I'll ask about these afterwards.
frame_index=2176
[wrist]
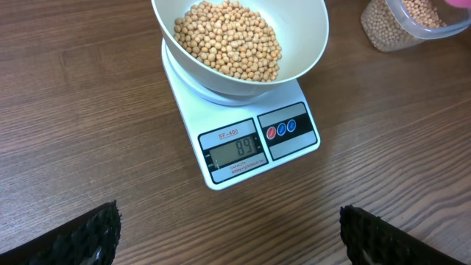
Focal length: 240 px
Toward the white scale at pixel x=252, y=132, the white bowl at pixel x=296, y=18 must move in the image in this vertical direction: down.
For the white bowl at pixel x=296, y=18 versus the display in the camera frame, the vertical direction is up.
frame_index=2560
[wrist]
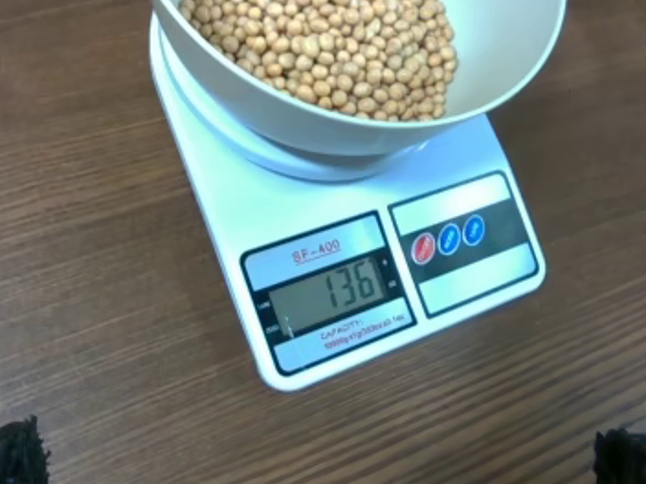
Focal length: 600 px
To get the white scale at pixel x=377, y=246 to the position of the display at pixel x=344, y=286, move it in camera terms 0.01 metres left, 0.02 metres down and 0.01 metres back.
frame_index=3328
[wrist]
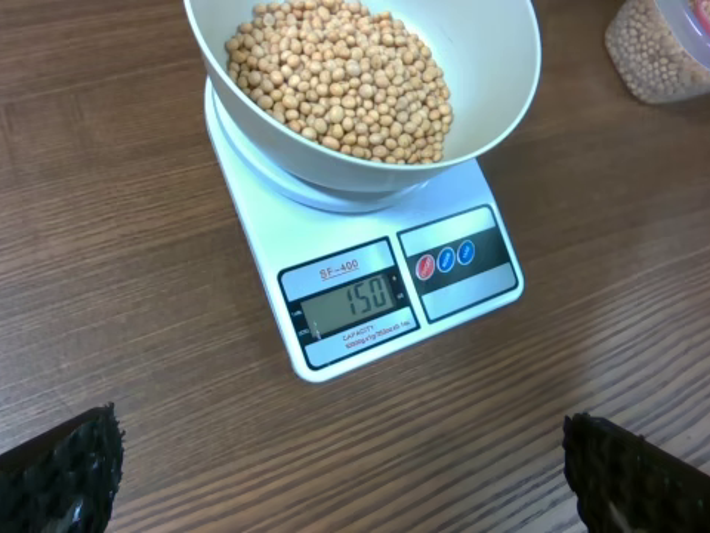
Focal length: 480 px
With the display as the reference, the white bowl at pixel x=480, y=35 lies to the right in the picture.
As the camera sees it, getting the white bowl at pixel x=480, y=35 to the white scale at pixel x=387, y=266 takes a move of 0.05 metres left, 0.13 metres down and 0.01 metres forward.
